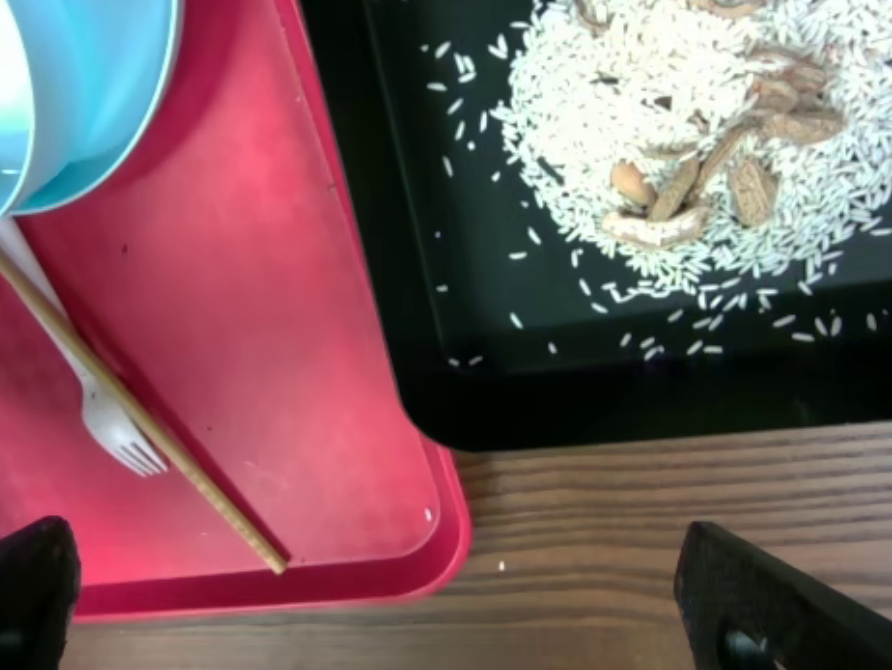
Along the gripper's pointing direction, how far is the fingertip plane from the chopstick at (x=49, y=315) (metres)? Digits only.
0.186
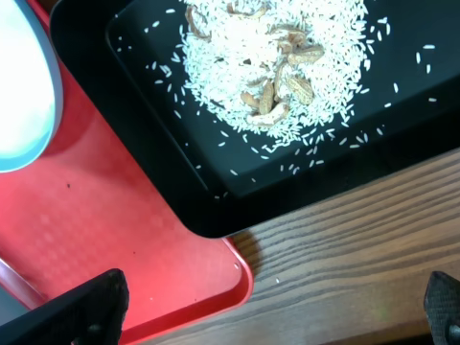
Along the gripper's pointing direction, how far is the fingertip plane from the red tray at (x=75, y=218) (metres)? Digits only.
0.192
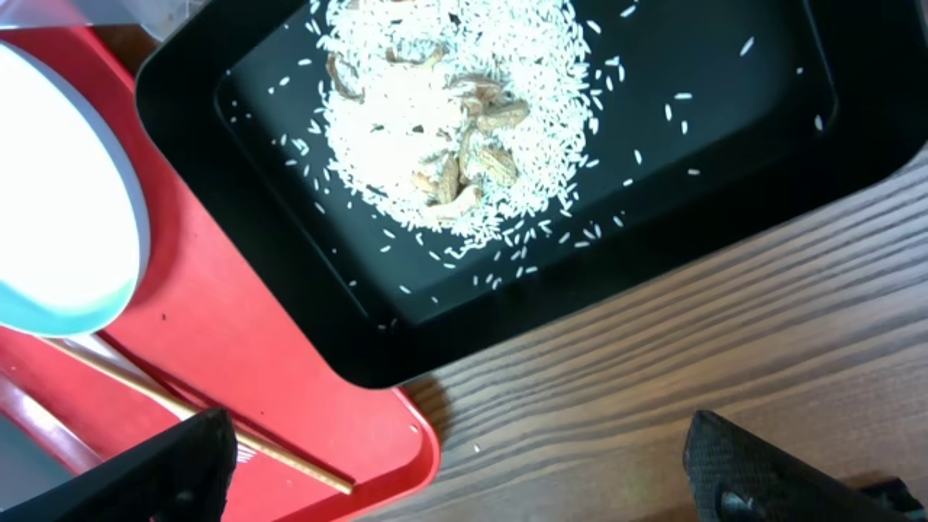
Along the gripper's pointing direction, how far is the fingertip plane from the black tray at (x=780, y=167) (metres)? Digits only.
0.133
